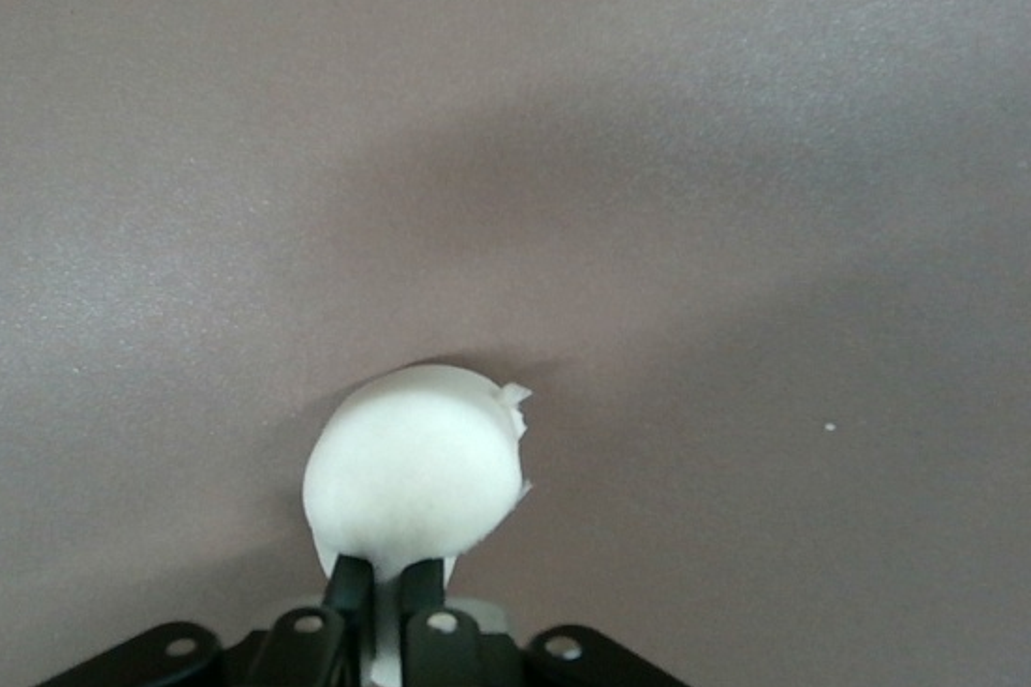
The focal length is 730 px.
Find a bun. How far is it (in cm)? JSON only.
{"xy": [408, 470], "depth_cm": 14.5}
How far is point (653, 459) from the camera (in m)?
0.171
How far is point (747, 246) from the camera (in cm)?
16.5
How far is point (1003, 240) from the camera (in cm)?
16.4
